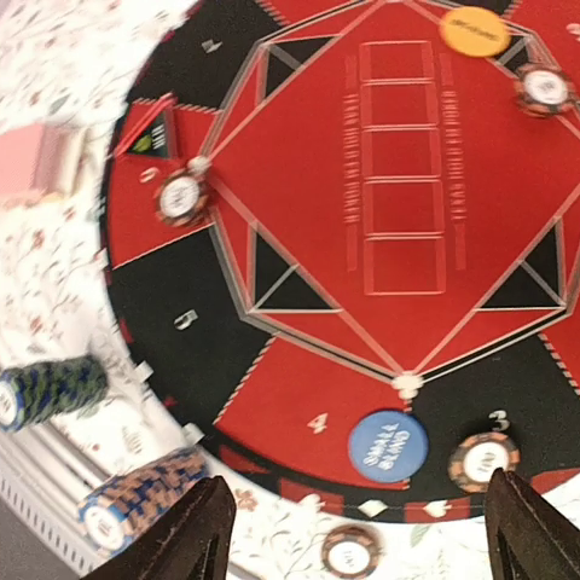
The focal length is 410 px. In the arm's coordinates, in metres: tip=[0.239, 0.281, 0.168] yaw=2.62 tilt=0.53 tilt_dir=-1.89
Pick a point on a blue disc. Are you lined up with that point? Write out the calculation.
Blue disc: at (388, 441)
Where the gripper would land: (385, 392)
Offset right in the picture ≈ 0.002 m
Offset up in the picture ≈ -0.031 m
Picture right, in the arm's axes = (cos(yaw), sin(yaw)) = (cos(2.62), sin(2.62)) = (-0.867, 0.498)
Picture up, in the arm's axes = (-sin(yaw), cos(yaw)) = (-0.498, -0.867)
Move = offset right * picture right + offset up * picture up = 0.002 * (-0.867, 0.498) + (-0.031) * (-0.498, -0.867) = (0.014, 0.028) m
Goal = tip + move = (0.239, 0.281) + (0.014, 0.028) = (0.253, 0.309) m
Distance to move = sqrt(0.014^2 + 0.028^2) = 0.031 m
Lined up (within 0.02 m)? 0.031 >= 0.02, so no
